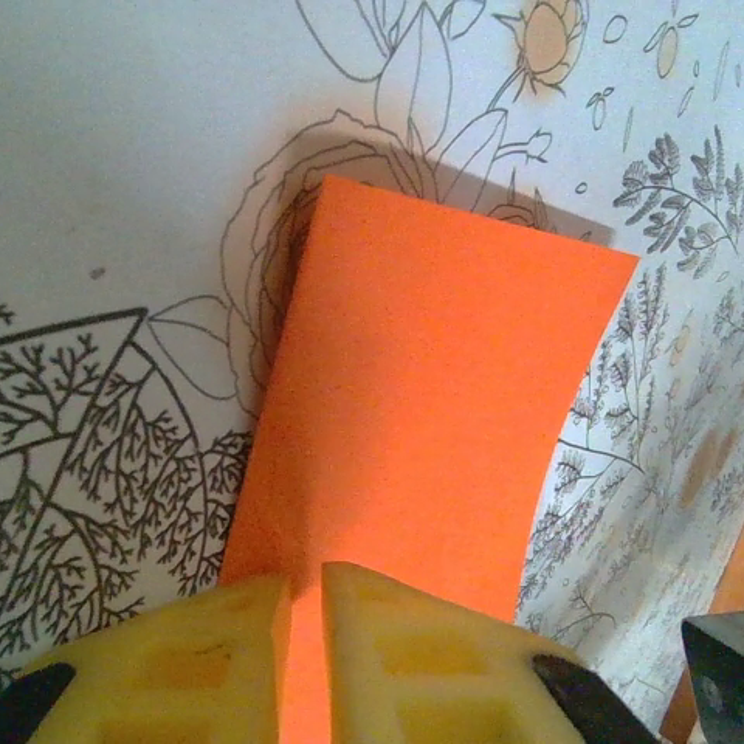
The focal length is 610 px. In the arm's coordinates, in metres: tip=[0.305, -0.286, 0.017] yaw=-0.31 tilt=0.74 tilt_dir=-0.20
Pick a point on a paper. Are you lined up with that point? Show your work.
Paper: pixel (428, 309)
Going straight down, the gripper lands at: (293, 587)
Offset right in the picture ≈ 0.023 m
Offset up in the picture ≈ 0.042 m
Picture right, in the arm's axes = (cos(yaw), sin(yaw)) = (cos(-0.31), sin(-0.31)) = (0.952, -0.305)
Picture up, in the arm's axes = (-sin(yaw), cos(yaw)) = (0.305, 0.952)
Move = offset right × picture right + offset up × picture up = 0.023 × (0.952, -0.305) + 0.042 × (0.305, 0.952) = (0.035, 0.033) m
New position = tip + move = (0.305, -0.286) + (0.035, 0.033) = (0.340, -0.253) m
Length of the move = √(0.035² + 0.033²) = 0.048 m
Lined up (within 0.02 m)? 0.048 ≥ 0.02, so no
